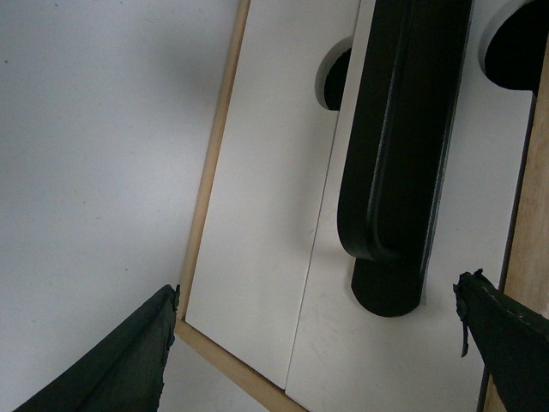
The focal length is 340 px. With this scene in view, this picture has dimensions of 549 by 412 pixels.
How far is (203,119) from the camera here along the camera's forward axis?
0.874 feet

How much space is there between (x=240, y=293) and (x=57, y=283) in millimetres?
113

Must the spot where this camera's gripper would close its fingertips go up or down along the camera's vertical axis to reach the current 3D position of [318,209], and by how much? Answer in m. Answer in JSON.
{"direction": "up", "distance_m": 0.023}

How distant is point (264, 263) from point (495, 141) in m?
0.12

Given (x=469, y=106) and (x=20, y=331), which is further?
(x=20, y=331)

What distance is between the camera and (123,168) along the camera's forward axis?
0.23m

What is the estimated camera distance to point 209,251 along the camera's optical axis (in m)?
0.23

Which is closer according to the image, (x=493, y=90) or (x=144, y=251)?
(x=493, y=90)

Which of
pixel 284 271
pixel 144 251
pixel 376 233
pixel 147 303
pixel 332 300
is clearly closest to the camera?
pixel 147 303

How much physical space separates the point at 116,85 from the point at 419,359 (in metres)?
0.23

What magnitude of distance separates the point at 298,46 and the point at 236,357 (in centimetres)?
18.6

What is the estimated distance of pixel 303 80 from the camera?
0.636 feet

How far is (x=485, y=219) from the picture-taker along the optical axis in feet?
0.38

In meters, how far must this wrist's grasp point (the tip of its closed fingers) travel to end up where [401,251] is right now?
0.05

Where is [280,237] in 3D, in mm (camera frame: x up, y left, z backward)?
(-15, -3, -184)

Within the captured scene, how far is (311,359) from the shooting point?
155 millimetres

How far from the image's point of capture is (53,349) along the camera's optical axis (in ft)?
0.68

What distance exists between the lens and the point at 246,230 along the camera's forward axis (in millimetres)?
208

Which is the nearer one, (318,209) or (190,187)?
(318,209)

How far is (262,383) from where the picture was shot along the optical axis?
0.17 m

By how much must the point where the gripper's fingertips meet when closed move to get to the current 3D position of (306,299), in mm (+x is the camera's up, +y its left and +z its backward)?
(-20, -7, -63)

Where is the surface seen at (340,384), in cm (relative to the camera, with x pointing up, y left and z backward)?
(-7.3, -2.7, -14.2)

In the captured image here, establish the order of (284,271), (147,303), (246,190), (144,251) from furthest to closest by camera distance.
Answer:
(144,251) > (246,190) > (284,271) > (147,303)

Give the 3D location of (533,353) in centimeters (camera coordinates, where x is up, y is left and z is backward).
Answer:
(-3.1, -5.7, -7.4)

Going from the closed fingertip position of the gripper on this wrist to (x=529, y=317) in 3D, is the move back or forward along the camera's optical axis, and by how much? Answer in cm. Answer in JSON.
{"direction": "back", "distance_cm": 2.2}

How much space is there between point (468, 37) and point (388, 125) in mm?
56

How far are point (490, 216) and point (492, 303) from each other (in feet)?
0.13
